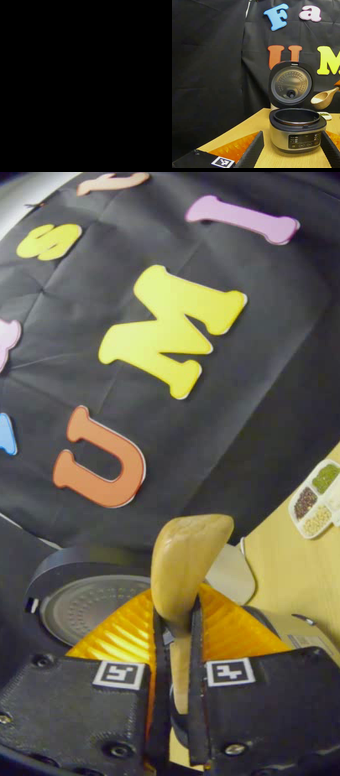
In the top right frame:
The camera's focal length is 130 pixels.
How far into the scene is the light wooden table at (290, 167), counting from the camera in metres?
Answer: I'd estimate 0.306m.
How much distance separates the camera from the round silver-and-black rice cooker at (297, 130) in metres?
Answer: About 0.366m from the camera.
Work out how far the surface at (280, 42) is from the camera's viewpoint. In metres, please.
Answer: Roughly 1.024m.
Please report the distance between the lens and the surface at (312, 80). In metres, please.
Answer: Approximately 0.523m.
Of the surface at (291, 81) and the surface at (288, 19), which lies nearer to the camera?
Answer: The surface at (291, 81) is closer to the camera.
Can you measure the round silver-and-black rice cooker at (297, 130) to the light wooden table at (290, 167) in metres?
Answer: roughly 0.155m
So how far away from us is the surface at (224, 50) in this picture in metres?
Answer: About 0.980m.
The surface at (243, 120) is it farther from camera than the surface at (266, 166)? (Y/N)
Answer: Y
